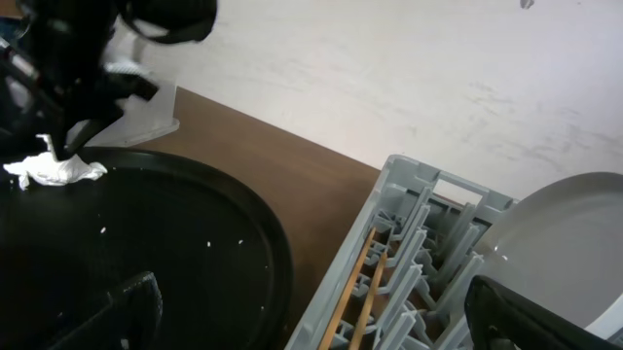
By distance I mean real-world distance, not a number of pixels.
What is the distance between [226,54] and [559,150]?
0.656m

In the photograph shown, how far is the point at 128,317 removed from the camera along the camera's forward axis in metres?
0.079

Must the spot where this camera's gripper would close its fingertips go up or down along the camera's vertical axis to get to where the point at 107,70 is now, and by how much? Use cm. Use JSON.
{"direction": "up", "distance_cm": 13.2}

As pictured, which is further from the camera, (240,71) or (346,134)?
(240,71)

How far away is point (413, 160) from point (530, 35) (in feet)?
0.892

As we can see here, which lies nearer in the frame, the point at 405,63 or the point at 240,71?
the point at 405,63

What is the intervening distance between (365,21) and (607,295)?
50.4 cm

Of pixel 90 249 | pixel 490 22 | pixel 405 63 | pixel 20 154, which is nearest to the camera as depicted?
pixel 90 249

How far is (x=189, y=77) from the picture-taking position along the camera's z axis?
757 millimetres

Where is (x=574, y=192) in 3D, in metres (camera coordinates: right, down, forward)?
(0.248, 0.018, 0.292)

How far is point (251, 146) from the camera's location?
0.584 m

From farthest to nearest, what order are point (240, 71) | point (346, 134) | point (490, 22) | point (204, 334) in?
point (240, 71) > point (346, 134) > point (490, 22) > point (204, 334)

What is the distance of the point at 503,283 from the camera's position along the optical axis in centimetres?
30.8

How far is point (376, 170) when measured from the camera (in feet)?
2.056

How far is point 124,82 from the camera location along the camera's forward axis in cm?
30.3

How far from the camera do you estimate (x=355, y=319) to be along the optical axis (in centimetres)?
28.9

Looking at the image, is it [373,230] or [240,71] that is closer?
[373,230]

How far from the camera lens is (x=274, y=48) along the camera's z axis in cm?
64.4

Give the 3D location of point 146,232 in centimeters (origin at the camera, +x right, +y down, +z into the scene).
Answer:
(-17.0, 6.2, 33.0)

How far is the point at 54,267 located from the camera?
0.268 metres

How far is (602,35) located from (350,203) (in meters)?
0.424

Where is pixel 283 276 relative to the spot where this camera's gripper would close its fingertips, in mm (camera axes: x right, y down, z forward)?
(-25, 68, 222)

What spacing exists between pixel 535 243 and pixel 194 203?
37.4 cm

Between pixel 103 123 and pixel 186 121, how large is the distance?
0.311 metres

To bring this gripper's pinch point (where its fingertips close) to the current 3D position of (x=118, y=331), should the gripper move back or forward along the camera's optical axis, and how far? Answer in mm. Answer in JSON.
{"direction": "back", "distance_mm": 20}

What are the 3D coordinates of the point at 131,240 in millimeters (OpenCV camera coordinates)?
(-178, 67, 316)

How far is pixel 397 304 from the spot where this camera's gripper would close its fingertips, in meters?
0.202
